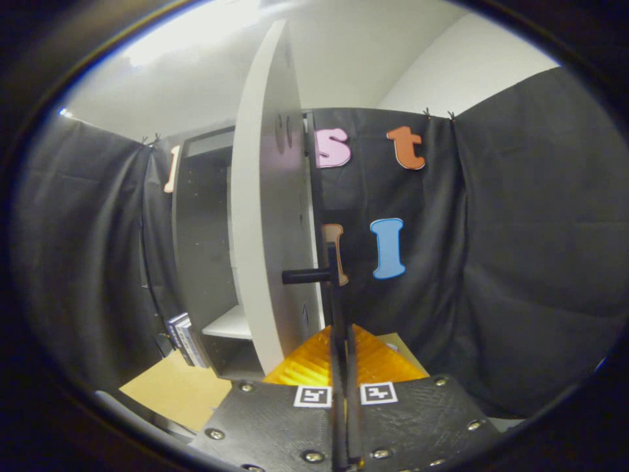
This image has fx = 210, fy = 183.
> How far does the camera sit from the spot at pixel (451, 303)?
97.2 cm.
> Which is nearer in depth, the spot at pixel (335, 88) or the cabinet at (204, 242)?
The cabinet at (204, 242).
> What's the distance from my viewpoint to the white shelf at (232, 324)?
56.2 cm.
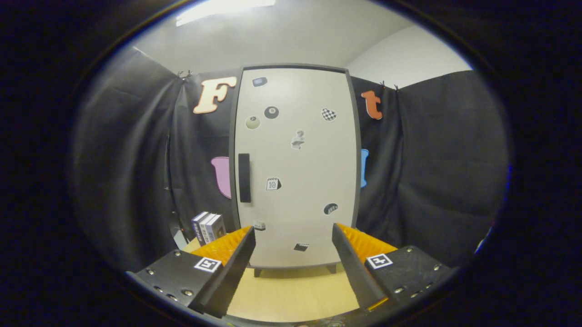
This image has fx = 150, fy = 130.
> How far does the camera sit from the spot at pixel (224, 87)?
75.2 cm.
> Which is nearer in depth, the spot at pixel (173, 116) or the spot at pixel (418, 195)?
The spot at pixel (173, 116).
> What's the distance from my viewpoint to the spot at pixel (182, 186)?
72.7 cm.
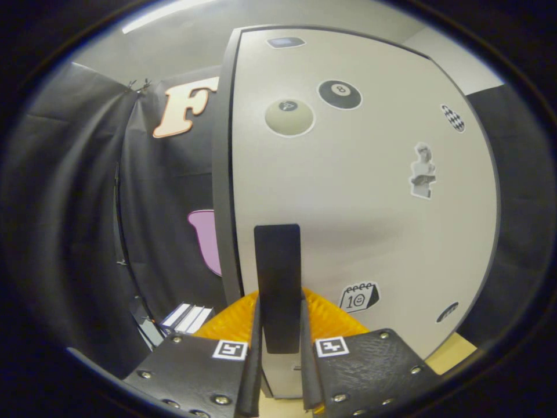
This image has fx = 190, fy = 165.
> How far does the camera sit from the spot at pixel (163, 181)?
62.4 cm.
> Which is nearer in depth, the spot at pixel (134, 310) or the spot at pixel (174, 339)?
The spot at pixel (174, 339).
> What's the distance from my viewpoint to the spot at pixel (154, 293)?
58.9 cm.
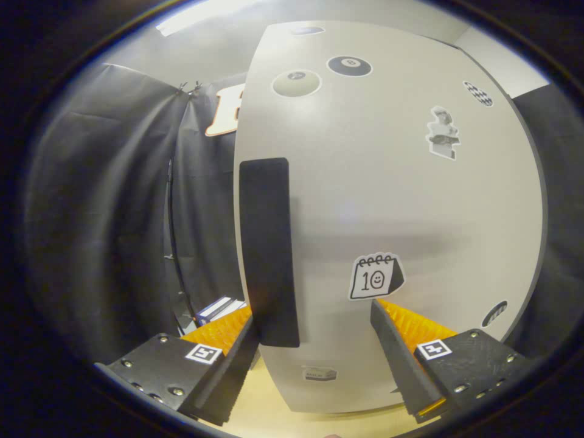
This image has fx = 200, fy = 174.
> How far does the camera sit from the tall dark handle at (268, 252)?
12.0 cm.
> Which is nearer in depth, the spot at pixel (217, 212) or the spot at pixel (333, 159)?
The spot at pixel (333, 159).
> What's the distance from my viewpoint to the pale grey cabinet door at (389, 201)?
13.1 cm.
